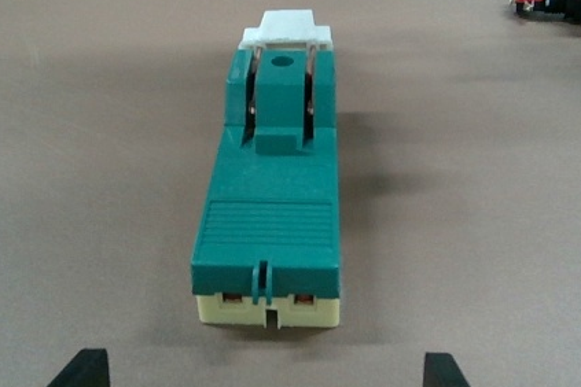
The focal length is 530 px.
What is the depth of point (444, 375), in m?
0.14
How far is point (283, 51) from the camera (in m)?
0.22
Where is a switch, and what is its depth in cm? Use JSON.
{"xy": [269, 198], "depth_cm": 17.3}
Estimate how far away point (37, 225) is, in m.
0.21
